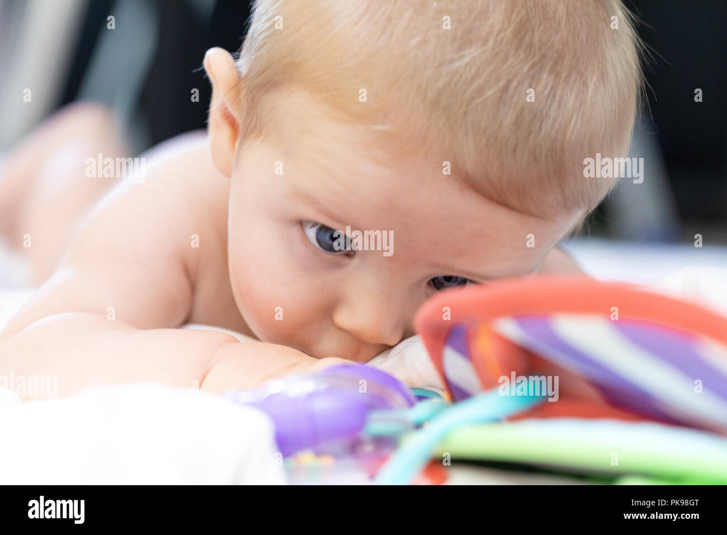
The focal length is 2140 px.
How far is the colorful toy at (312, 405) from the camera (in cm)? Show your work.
Endpoints: (230, 396), (416, 400)
Physical size ≈ 5.3 cm
Size in the image = √((416 - 230)² + (400 - 396)²) = 186 px
Depth = focal length · physical size / size in the image = 2140 · 5.3 / 186 = 61.0 cm
